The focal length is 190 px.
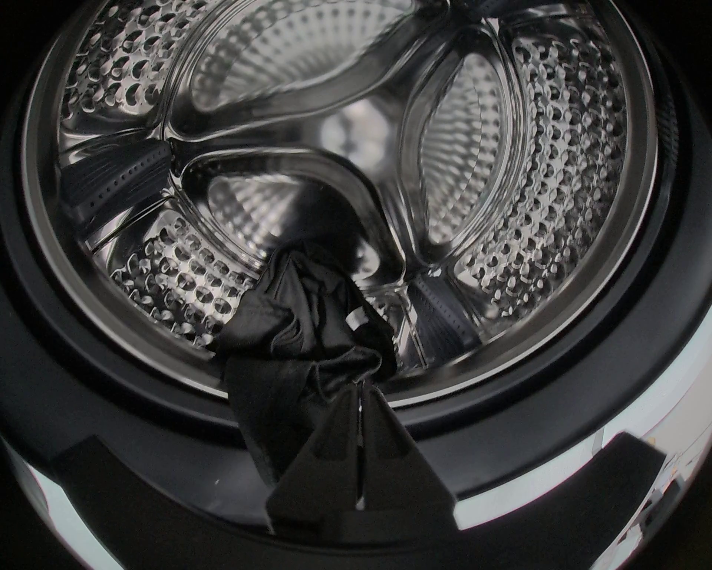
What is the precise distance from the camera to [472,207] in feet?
0.869

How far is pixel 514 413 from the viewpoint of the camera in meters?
0.093

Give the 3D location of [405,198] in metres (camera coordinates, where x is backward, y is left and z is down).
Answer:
(-0.235, -0.064, -0.113)

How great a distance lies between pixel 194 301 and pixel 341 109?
10.05 inches

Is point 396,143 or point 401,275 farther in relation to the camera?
point 401,275

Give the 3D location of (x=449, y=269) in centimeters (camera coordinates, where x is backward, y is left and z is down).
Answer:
(-30.7, -15.9, -2.6)

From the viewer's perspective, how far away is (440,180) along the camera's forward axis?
0.231 meters

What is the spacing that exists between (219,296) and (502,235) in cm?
38.9

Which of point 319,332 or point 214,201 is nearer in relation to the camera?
point 319,332

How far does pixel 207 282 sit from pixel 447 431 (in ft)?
0.909

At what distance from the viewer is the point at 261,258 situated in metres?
0.277

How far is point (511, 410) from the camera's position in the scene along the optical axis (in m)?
0.096

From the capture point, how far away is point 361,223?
0.257 m

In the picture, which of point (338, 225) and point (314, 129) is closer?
point (314, 129)

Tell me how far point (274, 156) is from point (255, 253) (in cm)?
14.7

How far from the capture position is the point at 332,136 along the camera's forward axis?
0.173 m

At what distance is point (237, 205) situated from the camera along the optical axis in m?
0.221

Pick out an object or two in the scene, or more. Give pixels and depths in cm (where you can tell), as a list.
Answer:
- black garment [296, 327]: 15.4 cm
- drum [534, 148]
